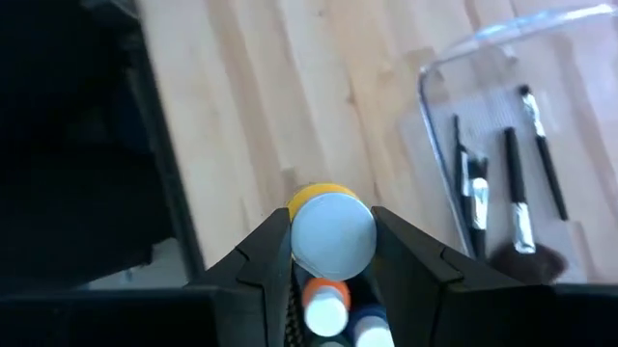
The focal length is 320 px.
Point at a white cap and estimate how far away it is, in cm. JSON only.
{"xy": [333, 223], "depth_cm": 9.7}
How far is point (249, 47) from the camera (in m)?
0.319
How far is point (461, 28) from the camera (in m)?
0.313
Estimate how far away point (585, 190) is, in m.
0.301
